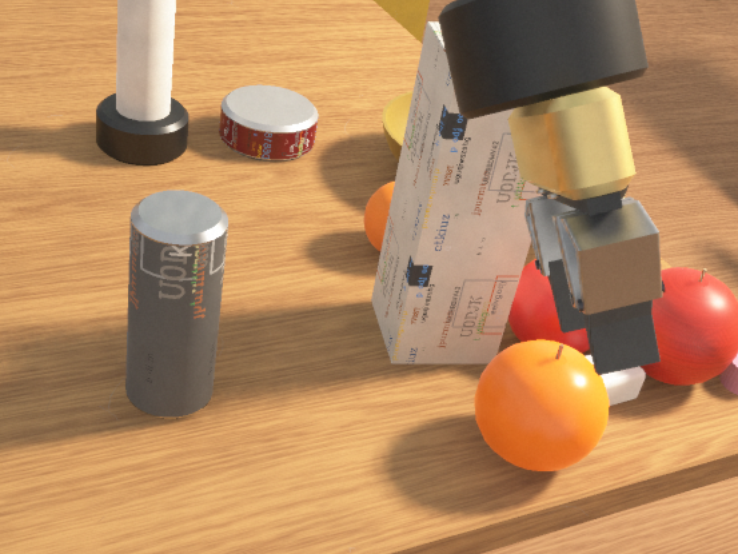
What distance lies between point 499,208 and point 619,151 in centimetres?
29.9

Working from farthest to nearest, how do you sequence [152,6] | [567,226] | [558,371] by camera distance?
[152,6] → [558,371] → [567,226]

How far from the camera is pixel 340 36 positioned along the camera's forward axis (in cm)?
115.7

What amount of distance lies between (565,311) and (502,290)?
227 millimetres

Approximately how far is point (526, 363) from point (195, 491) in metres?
0.205

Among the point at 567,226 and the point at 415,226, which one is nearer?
the point at 567,226

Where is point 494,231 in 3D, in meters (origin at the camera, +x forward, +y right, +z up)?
(0.655, 0.079, 0.028)

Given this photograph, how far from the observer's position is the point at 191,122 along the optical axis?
94.1 cm

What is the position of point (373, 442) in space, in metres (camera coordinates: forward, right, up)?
(0.641, 0.003, -0.102)

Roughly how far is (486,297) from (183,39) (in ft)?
1.788

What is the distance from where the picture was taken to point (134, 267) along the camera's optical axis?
57.4 cm

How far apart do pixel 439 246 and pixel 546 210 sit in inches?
8.15

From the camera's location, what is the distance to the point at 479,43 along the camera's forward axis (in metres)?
0.382

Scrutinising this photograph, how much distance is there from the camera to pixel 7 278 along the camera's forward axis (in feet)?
2.347

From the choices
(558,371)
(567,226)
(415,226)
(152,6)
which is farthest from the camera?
(152,6)

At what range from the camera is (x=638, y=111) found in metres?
2.790

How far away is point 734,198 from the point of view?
246.6 cm

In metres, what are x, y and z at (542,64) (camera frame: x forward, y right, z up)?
(0.373, 0.062, 0.075)

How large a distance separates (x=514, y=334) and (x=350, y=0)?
0.631 metres

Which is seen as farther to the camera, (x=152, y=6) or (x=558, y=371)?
(x=152, y=6)

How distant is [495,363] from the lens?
62.7cm

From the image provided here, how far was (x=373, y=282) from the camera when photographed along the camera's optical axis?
78.2 centimetres

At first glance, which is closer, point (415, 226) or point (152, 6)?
point (415, 226)
